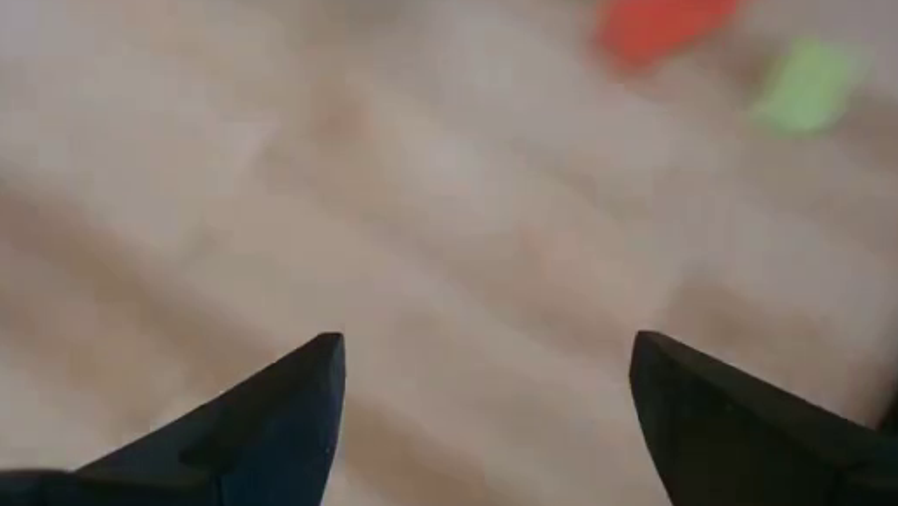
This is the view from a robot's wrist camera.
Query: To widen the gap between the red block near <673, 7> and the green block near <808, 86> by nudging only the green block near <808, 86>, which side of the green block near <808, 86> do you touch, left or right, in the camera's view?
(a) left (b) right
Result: a
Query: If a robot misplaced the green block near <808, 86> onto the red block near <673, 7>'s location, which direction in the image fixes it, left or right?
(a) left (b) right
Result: b
